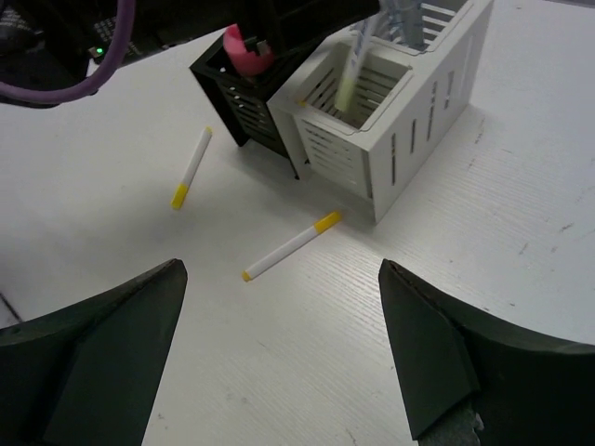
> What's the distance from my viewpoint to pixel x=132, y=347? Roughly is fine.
About 10 centimeters.
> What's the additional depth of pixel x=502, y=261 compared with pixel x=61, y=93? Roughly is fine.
About 9 centimeters.
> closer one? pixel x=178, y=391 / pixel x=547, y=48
Pixel x=178, y=391.
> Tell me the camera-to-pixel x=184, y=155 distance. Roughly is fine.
About 50 centimeters.
